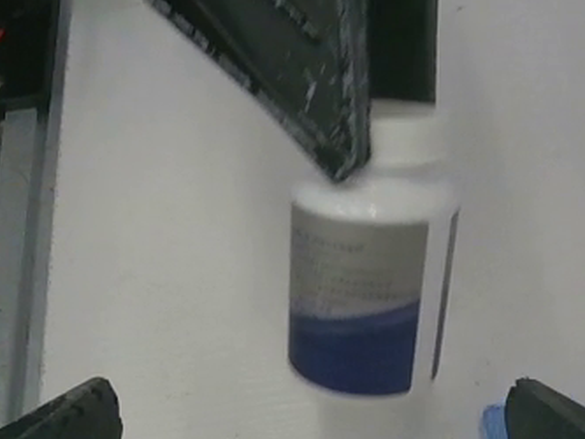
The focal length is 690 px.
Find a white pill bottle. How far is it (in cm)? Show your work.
Pixel: (375, 234)
Edges: (292, 246), (454, 250)
Apparent size = sqrt((454 - 292)^2 + (250 - 246)^2) = 162 px
Real size: about 4.8 cm
Distance = focal length * real size / apparent size = 690 * 4.8 / 162 = 20.4 cm
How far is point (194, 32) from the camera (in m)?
0.178
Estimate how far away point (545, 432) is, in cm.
12.4
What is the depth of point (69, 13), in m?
0.487
